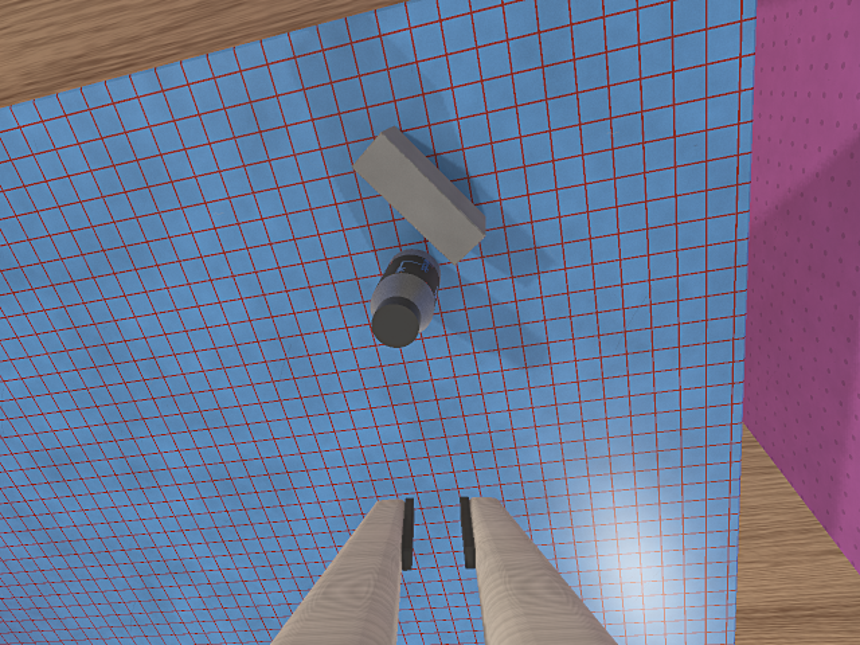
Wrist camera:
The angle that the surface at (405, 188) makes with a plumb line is 90 degrees.
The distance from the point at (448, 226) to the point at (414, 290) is 0.047 m.
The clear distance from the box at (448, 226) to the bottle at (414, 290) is 0.021 m.
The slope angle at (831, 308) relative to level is 90 degrees.
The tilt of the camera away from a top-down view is 25 degrees.
